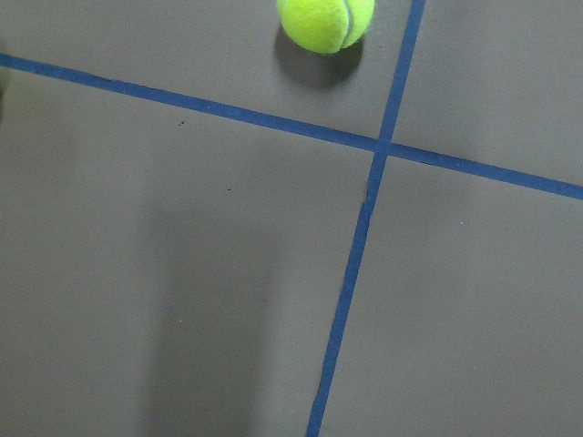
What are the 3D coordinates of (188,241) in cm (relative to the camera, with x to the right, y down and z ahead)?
(-8.3, 2.0, 33.6)

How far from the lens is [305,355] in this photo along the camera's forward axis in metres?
0.332

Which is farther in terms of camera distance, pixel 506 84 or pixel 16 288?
pixel 16 288

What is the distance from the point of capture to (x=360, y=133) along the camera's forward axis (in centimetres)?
32.8

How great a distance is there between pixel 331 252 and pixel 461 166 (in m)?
0.120

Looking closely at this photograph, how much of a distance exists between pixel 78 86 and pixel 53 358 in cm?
22.1

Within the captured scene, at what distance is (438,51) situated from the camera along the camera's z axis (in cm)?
32.5

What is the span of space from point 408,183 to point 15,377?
355 millimetres

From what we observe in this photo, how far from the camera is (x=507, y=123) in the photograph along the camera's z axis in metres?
0.323

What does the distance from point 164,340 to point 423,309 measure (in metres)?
0.206

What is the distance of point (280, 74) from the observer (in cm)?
33.1

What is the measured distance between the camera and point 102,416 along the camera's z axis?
34.0 centimetres

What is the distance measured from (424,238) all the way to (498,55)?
151 millimetres

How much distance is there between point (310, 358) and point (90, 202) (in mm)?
215

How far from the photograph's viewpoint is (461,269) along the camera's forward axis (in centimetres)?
32.5

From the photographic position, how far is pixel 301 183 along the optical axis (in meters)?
0.331

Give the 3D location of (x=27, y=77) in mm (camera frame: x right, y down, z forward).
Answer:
(-215, -113, 341)

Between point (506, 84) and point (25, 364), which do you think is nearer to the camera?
point (506, 84)

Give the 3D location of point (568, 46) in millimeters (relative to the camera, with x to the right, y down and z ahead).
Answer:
(211, -130, 320)

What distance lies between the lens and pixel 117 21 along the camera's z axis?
1.107 feet
